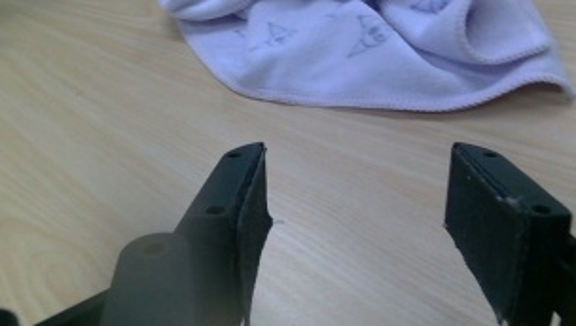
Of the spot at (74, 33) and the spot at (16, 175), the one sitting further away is the spot at (74, 33).
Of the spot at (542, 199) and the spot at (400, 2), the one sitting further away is the spot at (400, 2).
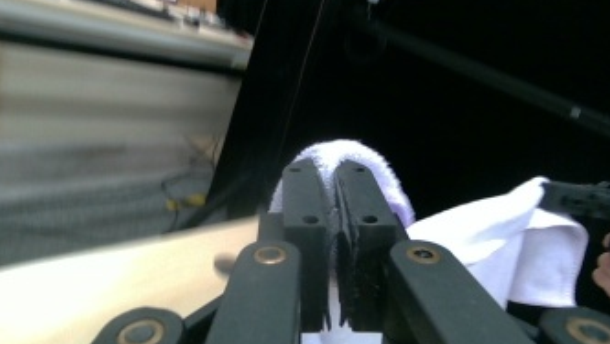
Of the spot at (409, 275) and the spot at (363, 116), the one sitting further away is the spot at (363, 116).
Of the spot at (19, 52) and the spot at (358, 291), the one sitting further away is the spot at (19, 52).
